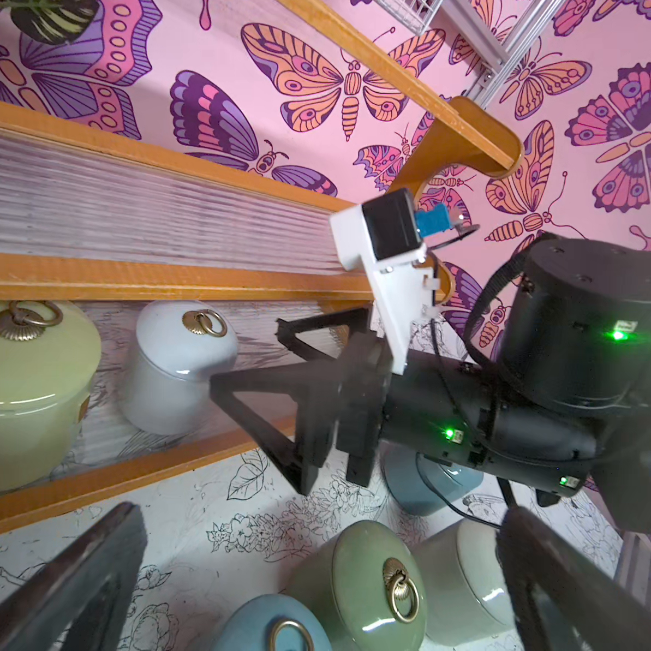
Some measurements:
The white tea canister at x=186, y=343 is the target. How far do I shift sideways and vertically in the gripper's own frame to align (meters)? 0.095 meters to the left / 0.041 meters down
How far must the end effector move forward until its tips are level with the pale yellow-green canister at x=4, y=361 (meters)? approx. 0.088 meters
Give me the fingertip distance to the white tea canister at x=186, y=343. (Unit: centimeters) approx. 18.7 centimeters
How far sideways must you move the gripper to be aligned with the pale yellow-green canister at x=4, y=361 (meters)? 0.155 meters to the left
